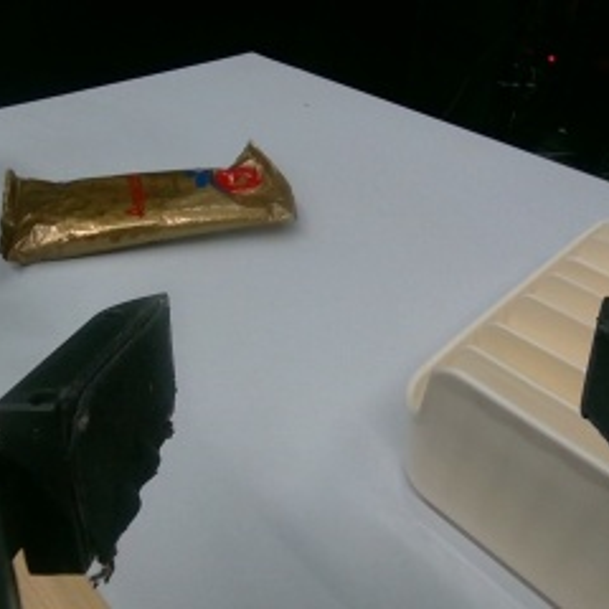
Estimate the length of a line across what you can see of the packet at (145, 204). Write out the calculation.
Real size ≈ 19.4 cm
Endpoints: (0, 220), (290, 189)
Apparent size = √((290 − 0)² + (220 − 189)²) = 292 px
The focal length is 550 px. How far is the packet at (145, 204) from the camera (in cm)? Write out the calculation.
Depth = focal length × real size / apparent size = 550 × 19.4 / 292 = 36.5 cm
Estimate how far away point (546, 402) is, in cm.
20.6
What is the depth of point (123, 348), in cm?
7.8
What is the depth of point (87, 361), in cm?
7.3
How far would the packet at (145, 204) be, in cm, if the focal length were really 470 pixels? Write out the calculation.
Depth = focal length × real size / apparent size = 470 × 19.4 / 292 = 31.2 cm
